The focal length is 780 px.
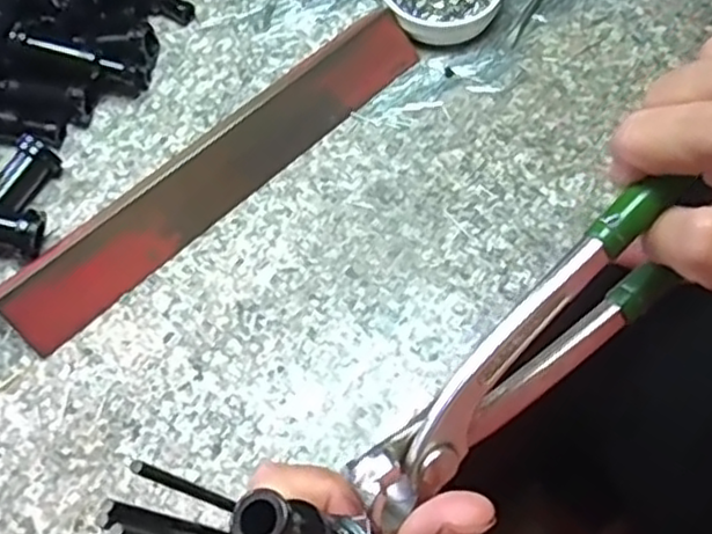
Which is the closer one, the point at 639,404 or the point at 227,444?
the point at 227,444

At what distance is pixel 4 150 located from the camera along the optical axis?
0.46 meters

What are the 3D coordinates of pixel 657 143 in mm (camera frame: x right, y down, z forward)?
(85, -35, 213)

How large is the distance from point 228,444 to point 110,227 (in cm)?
12.4

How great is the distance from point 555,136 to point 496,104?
0.129 ft

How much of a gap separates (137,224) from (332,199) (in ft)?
0.33

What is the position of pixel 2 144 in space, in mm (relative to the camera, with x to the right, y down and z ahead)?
(-201, -72, 456)

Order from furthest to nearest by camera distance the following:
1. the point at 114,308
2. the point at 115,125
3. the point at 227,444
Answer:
1. the point at 115,125
2. the point at 114,308
3. the point at 227,444

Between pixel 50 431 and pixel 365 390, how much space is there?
5.76 inches

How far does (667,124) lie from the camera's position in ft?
0.69

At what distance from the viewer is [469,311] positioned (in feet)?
1.26

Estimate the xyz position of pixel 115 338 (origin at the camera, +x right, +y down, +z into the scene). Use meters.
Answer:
(-0.117, 0.034, 0.395)

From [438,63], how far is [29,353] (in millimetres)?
273

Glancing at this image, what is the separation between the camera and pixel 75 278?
0.40 metres

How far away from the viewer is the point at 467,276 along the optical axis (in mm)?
393

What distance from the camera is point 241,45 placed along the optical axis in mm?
481

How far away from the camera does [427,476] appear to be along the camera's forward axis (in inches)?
9.03

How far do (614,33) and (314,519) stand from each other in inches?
14.90

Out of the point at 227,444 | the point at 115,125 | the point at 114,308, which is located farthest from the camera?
the point at 115,125

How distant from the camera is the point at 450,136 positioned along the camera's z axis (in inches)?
17.15

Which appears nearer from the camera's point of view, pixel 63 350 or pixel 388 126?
pixel 63 350

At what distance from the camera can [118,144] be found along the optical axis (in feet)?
1.48

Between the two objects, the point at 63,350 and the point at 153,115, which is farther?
the point at 153,115
